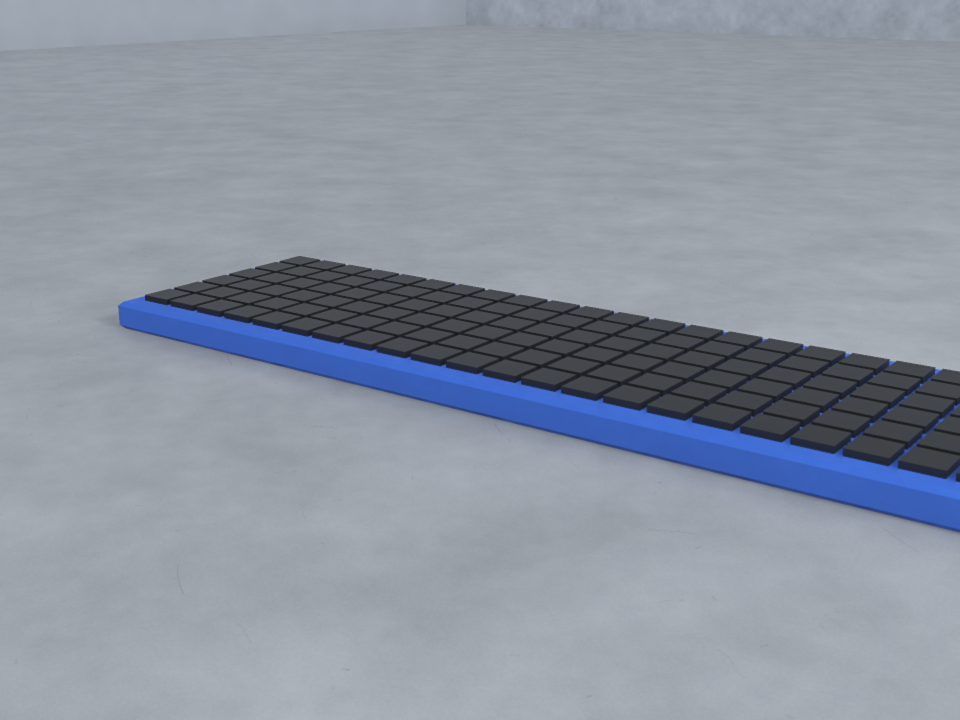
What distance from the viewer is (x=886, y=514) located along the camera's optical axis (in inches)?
16.67

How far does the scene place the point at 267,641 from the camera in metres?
0.344

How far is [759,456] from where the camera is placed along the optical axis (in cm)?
44.4

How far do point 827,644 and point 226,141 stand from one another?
1087 mm

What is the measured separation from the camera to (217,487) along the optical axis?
0.446 metres

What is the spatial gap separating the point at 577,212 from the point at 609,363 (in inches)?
16.66

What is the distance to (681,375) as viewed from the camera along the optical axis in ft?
1.681

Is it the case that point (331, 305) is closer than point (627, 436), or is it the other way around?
point (627, 436)

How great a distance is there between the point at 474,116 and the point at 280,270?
0.892m

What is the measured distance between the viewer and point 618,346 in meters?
0.551

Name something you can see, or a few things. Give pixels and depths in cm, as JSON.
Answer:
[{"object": "keyboard", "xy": [597, 377], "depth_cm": 51.1}]

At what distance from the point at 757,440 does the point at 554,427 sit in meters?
0.082

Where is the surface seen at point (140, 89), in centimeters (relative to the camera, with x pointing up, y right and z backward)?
(39.9, -50.1, -188.0)

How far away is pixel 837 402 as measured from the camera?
48.9 centimetres

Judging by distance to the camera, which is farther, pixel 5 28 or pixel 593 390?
pixel 5 28

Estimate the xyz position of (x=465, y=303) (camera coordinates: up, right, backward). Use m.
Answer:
(0.028, -0.007, -0.622)

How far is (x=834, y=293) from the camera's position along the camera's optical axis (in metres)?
0.709

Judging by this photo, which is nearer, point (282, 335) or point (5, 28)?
point (282, 335)
